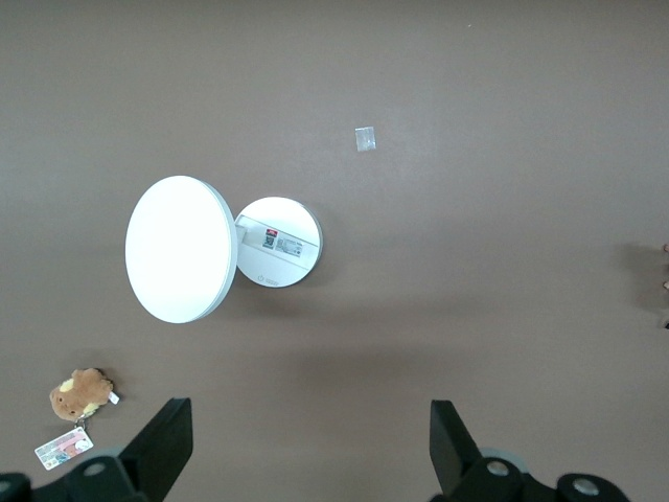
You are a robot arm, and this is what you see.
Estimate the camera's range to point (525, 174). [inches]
roughly 20.7 inches

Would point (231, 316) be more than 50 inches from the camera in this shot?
nope

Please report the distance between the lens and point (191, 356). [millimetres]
roughly 577 millimetres

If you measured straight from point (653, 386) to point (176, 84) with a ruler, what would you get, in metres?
roughly 0.762 metres

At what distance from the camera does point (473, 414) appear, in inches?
roughly 22.0 inches

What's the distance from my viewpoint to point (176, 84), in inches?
roughly 21.3 inches

